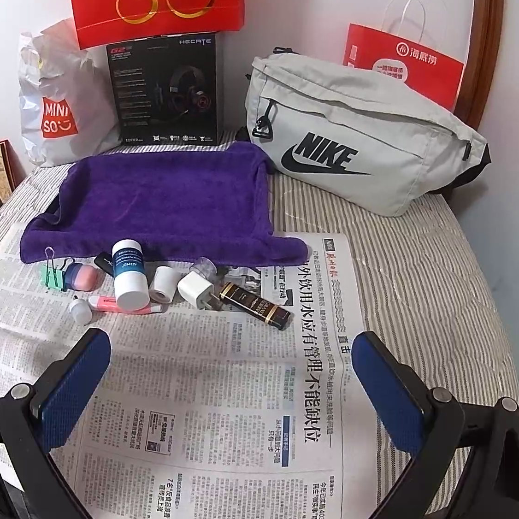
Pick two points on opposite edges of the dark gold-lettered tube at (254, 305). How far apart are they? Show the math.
Real span: about 8.2 cm
Opposite edges: (221, 289), (289, 322)
Apparent span = sqrt((289 - 221)^2 + (322 - 289)^2) = 76 px
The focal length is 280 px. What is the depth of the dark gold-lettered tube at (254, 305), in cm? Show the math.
Depth = focal length * real span / apparent span = 280 * 8.2 / 76 = 30.2 cm
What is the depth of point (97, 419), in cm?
21.2
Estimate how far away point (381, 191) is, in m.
0.382
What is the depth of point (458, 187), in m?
0.517
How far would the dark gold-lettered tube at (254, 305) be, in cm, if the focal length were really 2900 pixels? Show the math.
Depth = focal length * real span / apparent span = 2900 * 8.2 / 76 = 312.9 cm
